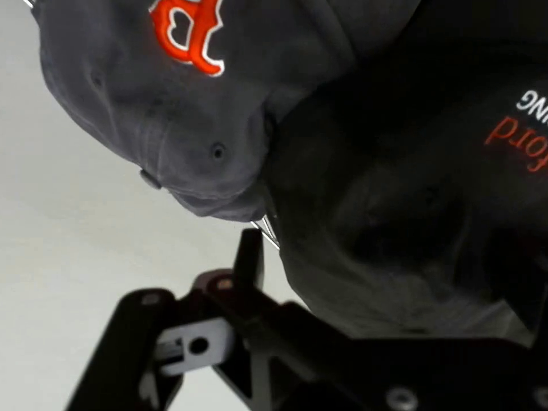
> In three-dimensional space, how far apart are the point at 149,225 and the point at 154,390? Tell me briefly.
approx 597 millimetres
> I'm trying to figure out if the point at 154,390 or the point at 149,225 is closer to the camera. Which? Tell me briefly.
It's the point at 154,390.
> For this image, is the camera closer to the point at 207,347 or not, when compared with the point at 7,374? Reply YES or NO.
YES
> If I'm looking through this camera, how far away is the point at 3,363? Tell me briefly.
It's roughly 520 millimetres from the lens.
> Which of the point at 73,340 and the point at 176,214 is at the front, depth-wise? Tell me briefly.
The point at 73,340 is closer to the camera.
